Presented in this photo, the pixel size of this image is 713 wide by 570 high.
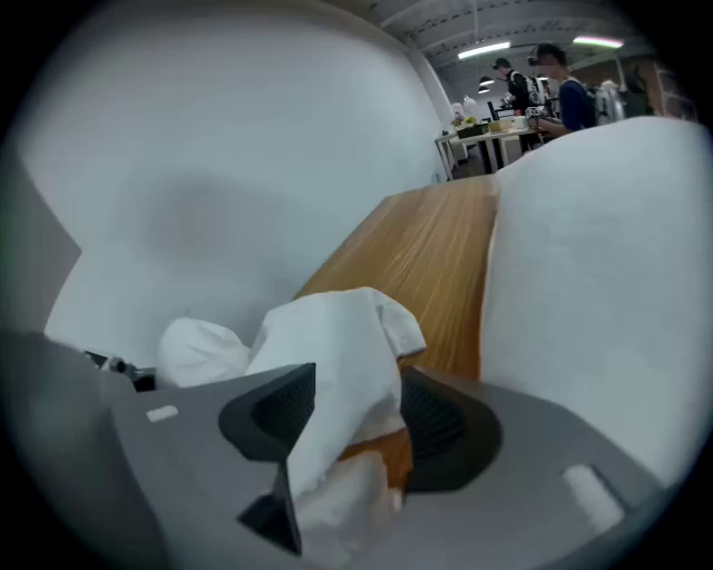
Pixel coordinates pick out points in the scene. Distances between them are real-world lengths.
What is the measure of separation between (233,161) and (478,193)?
81.1cm

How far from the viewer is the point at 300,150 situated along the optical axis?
2.119ft

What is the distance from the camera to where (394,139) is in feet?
3.90

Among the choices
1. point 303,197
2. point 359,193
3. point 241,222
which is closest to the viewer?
point 241,222

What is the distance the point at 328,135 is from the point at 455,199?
831mm

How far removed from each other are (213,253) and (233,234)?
98 mm

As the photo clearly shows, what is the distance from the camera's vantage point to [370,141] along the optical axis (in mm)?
979

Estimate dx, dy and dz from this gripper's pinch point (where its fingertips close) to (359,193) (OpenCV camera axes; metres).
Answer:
(0.008, -0.607, 0.836)

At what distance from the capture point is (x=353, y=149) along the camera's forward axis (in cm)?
87.8

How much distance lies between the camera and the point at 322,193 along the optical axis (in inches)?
30.13

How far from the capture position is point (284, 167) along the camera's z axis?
2.005 ft

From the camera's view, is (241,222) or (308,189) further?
(308,189)

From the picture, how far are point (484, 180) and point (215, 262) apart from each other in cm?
86.8

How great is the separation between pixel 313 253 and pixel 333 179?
0.42m

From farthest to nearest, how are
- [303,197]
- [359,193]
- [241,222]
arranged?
[359,193] → [303,197] → [241,222]

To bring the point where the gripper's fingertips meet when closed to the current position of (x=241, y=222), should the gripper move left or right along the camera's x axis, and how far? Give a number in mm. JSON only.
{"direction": "left", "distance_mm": 429}

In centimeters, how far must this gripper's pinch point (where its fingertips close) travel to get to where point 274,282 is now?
63.5

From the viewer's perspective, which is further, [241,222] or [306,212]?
[306,212]

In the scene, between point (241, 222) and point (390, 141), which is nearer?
point (241, 222)

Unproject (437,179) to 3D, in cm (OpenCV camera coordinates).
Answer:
(103.3, -138.6, 189.3)

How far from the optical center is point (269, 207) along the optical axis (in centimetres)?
59.2

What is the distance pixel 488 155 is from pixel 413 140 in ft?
2.57

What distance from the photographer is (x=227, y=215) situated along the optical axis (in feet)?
1.60

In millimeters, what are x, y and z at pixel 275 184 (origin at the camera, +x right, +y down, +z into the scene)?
(-347, -418, 597)

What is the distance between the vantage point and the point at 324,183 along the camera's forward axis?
76.6 cm

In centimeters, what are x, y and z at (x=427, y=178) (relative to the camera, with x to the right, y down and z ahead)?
(77.9, -121.3, 166.0)
